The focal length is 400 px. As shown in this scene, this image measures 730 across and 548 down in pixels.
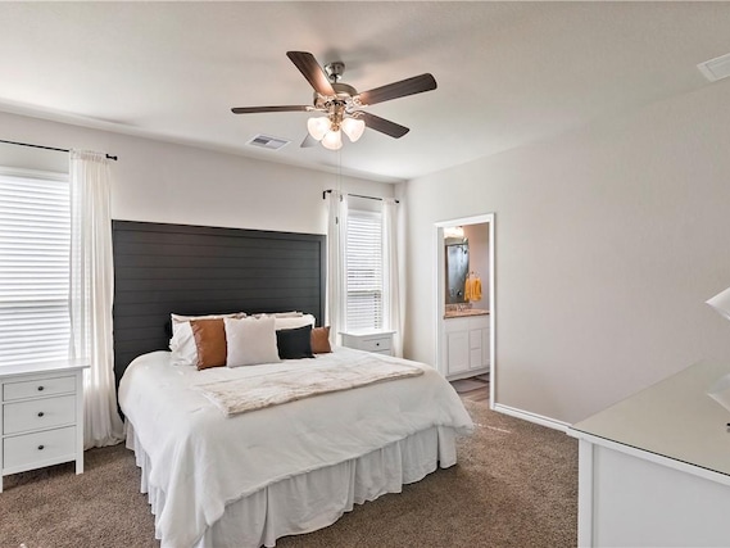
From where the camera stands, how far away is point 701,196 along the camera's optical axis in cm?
297

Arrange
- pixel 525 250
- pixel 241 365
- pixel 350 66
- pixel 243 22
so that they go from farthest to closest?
1. pixel 525 250
2. pixel 241 365
3. pixel 350 66
4. pixel 243 22

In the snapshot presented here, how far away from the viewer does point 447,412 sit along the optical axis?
2874 mm

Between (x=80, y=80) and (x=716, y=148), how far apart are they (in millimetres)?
4336

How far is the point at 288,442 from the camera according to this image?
2.12 metres

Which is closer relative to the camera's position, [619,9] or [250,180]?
[619,9]

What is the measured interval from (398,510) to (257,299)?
2.47 metres

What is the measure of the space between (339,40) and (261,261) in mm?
2509

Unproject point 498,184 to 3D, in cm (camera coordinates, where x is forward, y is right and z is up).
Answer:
(429, 139, 94)

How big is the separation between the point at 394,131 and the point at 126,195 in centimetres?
249

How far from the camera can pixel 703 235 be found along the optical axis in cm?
296

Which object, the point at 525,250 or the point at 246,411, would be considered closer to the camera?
the point at 246,411

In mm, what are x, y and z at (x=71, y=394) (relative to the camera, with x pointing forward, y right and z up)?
(2757, -2086, -855)

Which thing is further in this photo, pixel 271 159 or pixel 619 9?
pixel 271 159

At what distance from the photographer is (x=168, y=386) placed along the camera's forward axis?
2467 mm

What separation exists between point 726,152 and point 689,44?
935 millimetres

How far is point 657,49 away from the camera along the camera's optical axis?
7.82 ft

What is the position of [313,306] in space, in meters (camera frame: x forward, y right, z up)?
(4.58, -0.60, -0.37)

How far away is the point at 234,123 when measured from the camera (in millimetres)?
3348

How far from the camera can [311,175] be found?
15.5 feet

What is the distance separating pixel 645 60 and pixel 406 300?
357 cm

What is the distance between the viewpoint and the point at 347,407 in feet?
7.87

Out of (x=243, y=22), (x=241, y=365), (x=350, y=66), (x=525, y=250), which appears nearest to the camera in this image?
(x=243, y=22)
